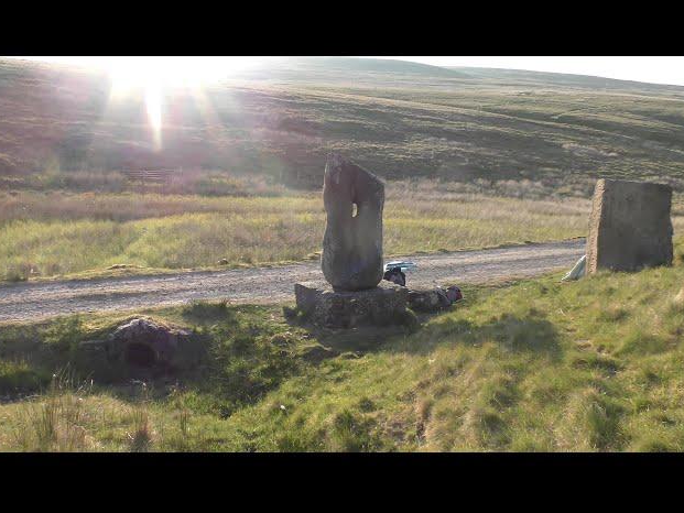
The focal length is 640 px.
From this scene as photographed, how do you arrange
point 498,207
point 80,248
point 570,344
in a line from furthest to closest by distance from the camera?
point 498,207, point 80,248, point 570,344

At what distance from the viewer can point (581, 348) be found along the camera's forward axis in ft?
31.9

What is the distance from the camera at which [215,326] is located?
44.9 ft

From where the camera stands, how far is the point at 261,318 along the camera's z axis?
1461 centimetres

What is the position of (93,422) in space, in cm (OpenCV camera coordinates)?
(-376, 250, 961)

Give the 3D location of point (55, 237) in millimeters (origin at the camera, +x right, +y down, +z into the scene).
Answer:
(-10469, -705, 23223)

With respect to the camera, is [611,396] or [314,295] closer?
[611,396]

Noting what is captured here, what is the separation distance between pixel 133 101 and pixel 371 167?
120ft

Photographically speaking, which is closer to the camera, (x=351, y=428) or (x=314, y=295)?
(x=351, y=428)

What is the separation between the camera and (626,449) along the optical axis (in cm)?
663

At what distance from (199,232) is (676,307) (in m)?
18.6

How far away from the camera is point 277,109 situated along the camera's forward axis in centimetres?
7450

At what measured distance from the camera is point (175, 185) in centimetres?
4369

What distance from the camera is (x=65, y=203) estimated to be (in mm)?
32947

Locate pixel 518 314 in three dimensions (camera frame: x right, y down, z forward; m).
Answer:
(3.47, 1.14, 12.51)

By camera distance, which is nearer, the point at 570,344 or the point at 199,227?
the point at 570,344

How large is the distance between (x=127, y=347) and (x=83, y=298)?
4257mm

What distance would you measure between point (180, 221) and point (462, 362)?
19627mm

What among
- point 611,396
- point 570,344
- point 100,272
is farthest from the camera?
point 100,272

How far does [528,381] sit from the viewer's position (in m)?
8.59

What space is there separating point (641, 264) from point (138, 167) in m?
42.7

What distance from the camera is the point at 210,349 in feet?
41.7

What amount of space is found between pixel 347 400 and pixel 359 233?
18.5ft
